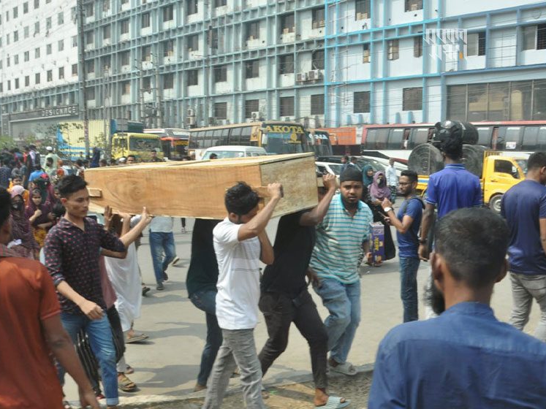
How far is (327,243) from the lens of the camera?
15.4ft

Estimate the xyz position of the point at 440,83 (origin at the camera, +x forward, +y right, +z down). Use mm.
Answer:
(31549, 8983, -6507)

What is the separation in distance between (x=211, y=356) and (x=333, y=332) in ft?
3.25

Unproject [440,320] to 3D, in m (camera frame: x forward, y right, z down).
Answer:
(1.58, 0.45, 0.31)

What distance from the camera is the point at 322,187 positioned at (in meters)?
4.17

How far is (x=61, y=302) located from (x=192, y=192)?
114 centimetres

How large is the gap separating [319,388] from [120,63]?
49729mm

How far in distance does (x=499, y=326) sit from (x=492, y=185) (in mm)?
16837

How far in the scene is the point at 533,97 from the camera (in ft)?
95.2

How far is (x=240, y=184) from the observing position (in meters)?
3.48

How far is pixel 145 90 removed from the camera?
153 feet

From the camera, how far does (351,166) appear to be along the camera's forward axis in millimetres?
5039

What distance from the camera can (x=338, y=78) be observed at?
35.9 meters

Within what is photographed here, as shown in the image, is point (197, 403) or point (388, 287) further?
point (388, 287)

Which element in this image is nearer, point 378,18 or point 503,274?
point 503,274

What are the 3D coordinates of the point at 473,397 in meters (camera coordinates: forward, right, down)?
(1.51, 0.51, 0.50)

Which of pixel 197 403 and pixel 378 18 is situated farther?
pixel 378 18

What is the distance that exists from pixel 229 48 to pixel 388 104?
529 inches

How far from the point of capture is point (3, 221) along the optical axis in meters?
2.45

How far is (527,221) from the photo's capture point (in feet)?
14.9

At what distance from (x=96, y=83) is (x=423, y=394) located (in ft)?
181

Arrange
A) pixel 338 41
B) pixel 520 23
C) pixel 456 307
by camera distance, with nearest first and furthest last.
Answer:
pixel 456 307, pixel 520 23, pixel 338 41

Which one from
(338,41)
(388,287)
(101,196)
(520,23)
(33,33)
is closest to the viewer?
(101,196)
